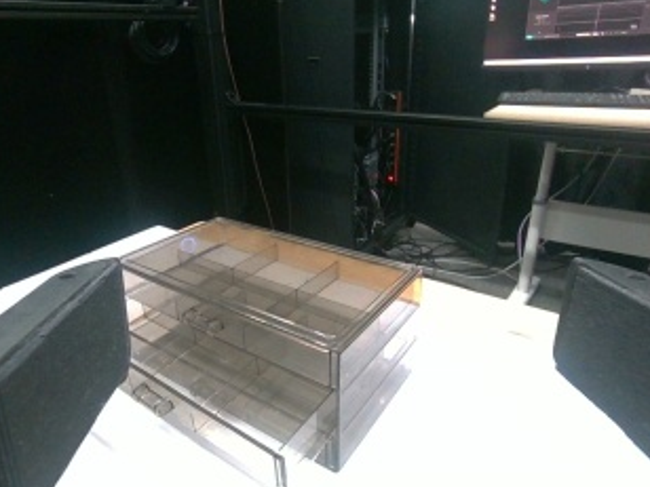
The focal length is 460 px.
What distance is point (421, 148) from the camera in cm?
222.3

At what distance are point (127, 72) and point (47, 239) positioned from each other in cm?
55.8

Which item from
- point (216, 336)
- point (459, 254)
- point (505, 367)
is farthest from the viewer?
point (459, 254)

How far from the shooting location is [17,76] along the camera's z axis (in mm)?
1108

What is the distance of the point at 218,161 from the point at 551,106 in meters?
1.052

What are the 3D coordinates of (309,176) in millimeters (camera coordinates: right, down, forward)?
(-63, -253, 1722)

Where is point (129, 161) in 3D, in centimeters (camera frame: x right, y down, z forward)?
(-63.2, -26.7, 143.6)

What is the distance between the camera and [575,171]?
192.8cm

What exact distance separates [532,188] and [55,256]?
6.019 feet

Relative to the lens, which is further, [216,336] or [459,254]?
[459,254]

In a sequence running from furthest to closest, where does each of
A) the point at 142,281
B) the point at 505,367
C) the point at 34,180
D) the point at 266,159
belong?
the point at 266,159
the point at 34,180
the point at 505,367
the point at 142,281

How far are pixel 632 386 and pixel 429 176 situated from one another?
2176 mm

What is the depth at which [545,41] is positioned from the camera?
1.451 metres

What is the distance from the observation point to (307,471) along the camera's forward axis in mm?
316

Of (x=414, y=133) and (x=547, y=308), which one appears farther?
(x=414, y=133)

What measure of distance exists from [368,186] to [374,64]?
21.10 inches

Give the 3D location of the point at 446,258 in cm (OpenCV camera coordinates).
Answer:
(55.0, 6.7, 215.0)

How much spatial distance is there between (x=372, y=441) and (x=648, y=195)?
1929mm

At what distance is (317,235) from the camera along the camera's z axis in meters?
1.828

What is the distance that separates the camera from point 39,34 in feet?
3.699

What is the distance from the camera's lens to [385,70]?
2.084 metres

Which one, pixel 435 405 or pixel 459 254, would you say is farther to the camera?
pixel 459 254

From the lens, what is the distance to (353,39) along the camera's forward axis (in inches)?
59.70
